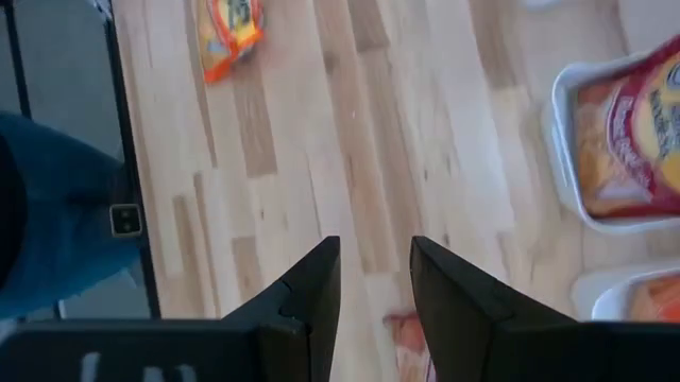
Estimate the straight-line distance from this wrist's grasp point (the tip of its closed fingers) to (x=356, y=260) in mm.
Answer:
315

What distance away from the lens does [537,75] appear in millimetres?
358

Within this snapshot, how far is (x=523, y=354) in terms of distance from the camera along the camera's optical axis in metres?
0.049

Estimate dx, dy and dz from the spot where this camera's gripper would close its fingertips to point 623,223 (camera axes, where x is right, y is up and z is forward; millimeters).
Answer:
(214, -6, 167)

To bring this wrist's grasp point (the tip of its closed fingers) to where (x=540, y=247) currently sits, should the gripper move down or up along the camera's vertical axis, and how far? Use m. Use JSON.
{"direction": "down", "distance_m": 0.038}

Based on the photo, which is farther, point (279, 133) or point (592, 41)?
point (279, 133)

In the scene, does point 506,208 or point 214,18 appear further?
point 214,18

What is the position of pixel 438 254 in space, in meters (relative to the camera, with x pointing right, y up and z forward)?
(0.024, -0.016, 0.090)

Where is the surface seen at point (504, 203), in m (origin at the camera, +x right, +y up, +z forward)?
(0.170, -0.011, 0.369)

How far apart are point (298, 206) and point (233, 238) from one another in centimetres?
10.7

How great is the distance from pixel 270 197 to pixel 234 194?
0.182 ft

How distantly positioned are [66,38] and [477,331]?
0.737 meters

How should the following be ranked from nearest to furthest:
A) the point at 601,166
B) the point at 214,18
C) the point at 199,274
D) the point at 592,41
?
the point at 601,166 < the point at 592,41 < the point at 214,18 < the point at 199,274

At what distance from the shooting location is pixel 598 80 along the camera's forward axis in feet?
1.008

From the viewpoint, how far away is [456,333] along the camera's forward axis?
71 mm

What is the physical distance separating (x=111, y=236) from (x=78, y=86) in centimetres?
26.7

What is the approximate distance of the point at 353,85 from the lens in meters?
0.417

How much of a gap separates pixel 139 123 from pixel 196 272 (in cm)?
24.0

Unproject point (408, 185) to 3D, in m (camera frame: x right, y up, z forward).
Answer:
(0.073, 0.009, 0.399)

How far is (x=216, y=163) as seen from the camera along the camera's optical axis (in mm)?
476

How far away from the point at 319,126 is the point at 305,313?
1.264 ft

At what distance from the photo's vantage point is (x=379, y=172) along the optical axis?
0.409 metres

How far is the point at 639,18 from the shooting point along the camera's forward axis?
0.331 m

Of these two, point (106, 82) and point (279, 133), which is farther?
point (106, 82)

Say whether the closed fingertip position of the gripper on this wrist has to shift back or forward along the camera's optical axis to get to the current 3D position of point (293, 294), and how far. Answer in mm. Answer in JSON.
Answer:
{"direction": "back", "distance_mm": 41}

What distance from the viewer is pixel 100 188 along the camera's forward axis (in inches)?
20.18

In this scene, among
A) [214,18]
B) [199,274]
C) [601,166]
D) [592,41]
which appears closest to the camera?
[601,166]
